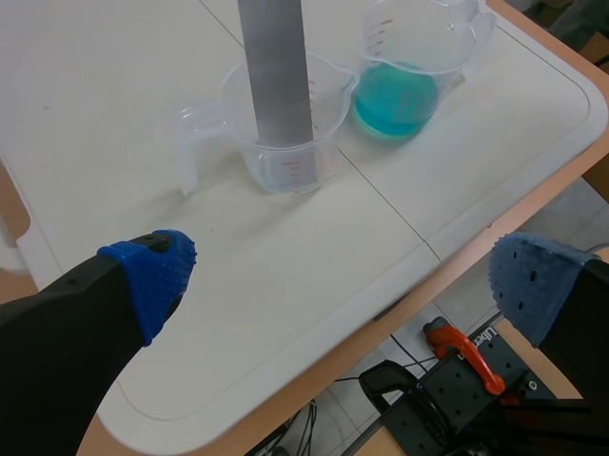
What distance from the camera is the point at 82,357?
0.07 meters

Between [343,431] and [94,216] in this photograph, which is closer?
[94,216]

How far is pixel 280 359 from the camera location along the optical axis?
272 mm

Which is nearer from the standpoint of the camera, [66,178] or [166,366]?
[166,366]

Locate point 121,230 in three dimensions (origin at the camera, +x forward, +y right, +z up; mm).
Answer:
(305, -153, 4)

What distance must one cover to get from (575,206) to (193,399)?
1.66 metres

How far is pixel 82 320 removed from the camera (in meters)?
0.07

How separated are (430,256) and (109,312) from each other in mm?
270

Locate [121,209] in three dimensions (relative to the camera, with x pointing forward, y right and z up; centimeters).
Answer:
(31.2, -15.6, 2.2)

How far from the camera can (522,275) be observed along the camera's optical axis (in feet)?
0.31

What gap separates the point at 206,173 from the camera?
329 millimetres

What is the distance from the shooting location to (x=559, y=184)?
0.61 meters

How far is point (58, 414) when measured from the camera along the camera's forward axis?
0.07 m

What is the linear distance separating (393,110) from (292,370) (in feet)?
0.76

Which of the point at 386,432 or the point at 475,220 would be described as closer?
the point at 475,220

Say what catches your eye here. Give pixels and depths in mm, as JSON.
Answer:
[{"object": "plate", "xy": [277, 66], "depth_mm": 272}]

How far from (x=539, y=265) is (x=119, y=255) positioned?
0.10 meters

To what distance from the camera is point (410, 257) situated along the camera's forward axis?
30.6 centimetres
